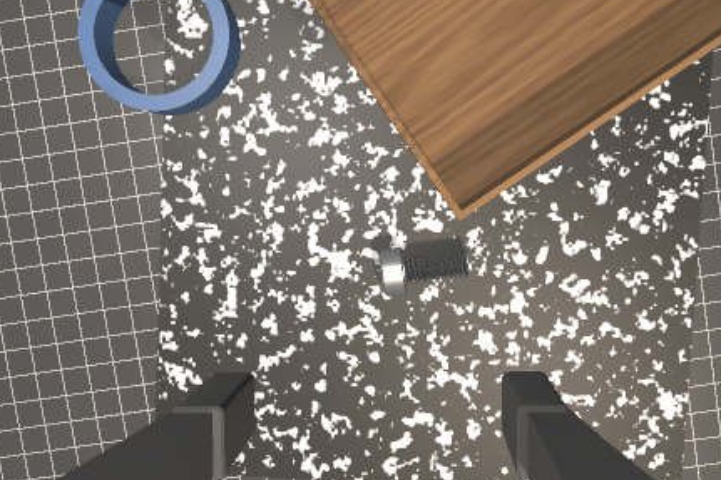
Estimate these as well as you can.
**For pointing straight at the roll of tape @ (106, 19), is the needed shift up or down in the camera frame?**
up

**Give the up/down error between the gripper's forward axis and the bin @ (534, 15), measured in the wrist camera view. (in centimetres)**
16.1 centimeters up

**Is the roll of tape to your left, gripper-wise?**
yes

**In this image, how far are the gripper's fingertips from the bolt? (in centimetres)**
25.5 centimeters

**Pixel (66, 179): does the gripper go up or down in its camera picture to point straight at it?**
up

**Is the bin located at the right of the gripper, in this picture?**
yes

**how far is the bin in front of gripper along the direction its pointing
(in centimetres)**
27.3 centimeters

